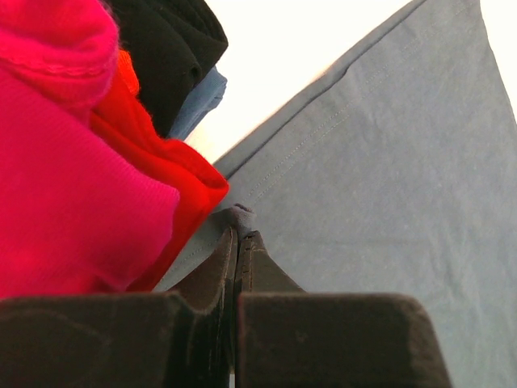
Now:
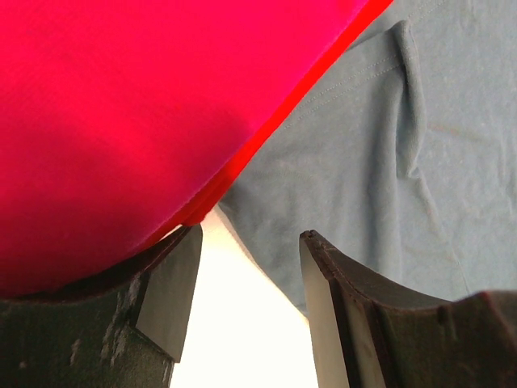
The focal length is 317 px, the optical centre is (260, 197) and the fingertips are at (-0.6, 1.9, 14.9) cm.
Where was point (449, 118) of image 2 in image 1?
[364, 229]
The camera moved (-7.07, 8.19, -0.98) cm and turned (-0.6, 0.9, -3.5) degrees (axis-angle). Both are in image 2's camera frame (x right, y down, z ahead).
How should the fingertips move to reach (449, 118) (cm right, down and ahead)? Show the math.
Match in image 1: (364, 229)
Lens distortion: small
Corrected for the turn = (364, 229) rotated by (0.6, -0.9, 3.5) degrees = (356, 232)
Disparity in y = 232 - 118 = 114 px
Pixels from centre = 232 - 197 = 35 px
Depth = (focal length * move down - pixels from centre * move ahead) / disparity = (317 * 8.19 - 35 * (-0.98)) / 114 = (2596.23 - (-34.3)) / 114 = 2630.53 / 114 = 23.1 cm
Right of the camera ~ 13.9 cm
Down from the camera ~ -5.9 cm
Offset = (right, down, depth) - fingertips = (13.9, -5.9, 23.1) - (-0.6, 1.9, 14.9) = (14.5, -7.8, 8.2) cm
Would closing now pinch that exact spot? no
